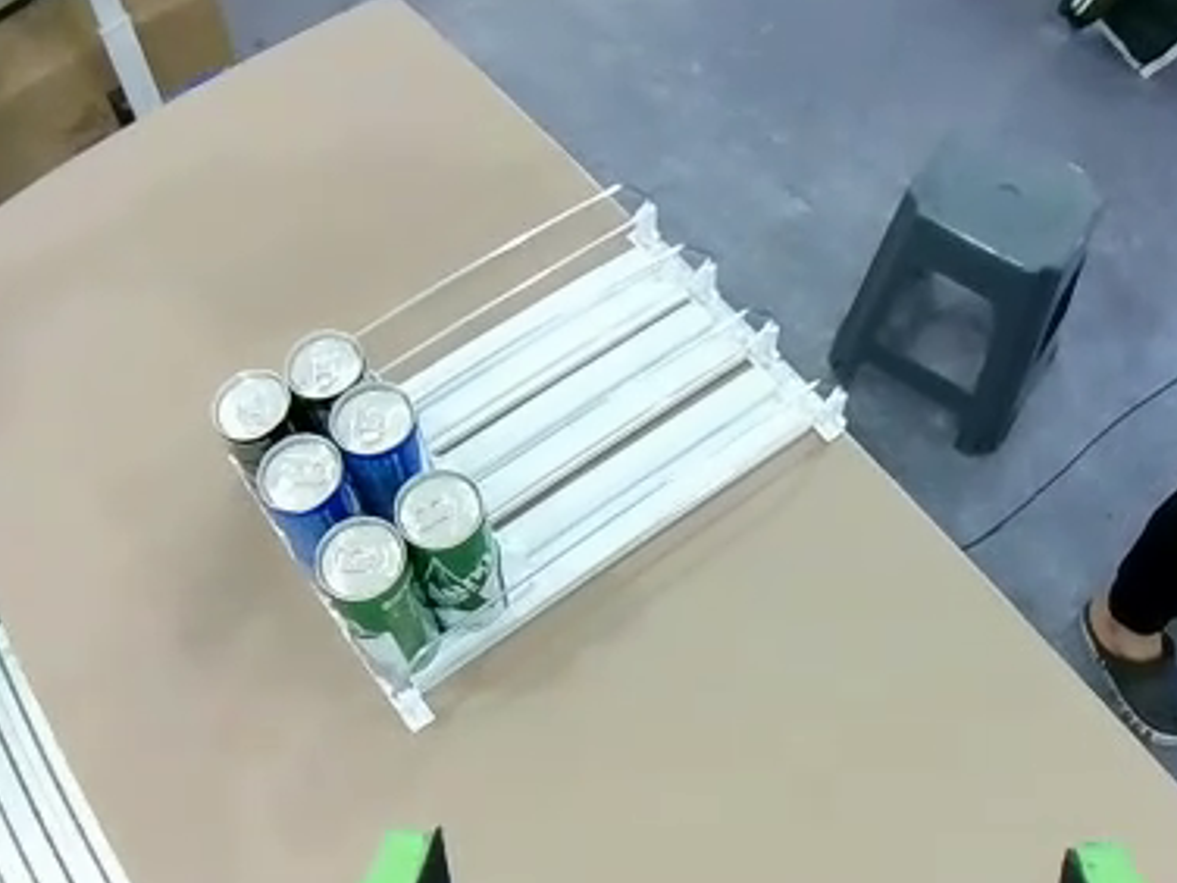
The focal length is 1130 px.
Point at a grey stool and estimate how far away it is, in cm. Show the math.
Location: (997, 223)
Edge pixels: (884, 243), (1059, 328)
Apparent size = √((1059 - 884)² + (328 - 243)²) = 195 px
True size ≈ 29.1 cm
Distance = focal length · true size / apparent size = 1130 · 29.1 / 195 = 168.6 cm
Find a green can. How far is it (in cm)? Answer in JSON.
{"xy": [364, 571], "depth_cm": 60.0}
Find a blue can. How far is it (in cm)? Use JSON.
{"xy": [302, 477], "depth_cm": 62.1}
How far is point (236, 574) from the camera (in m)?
0.74
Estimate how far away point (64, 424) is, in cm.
78.5
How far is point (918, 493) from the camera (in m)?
1.83
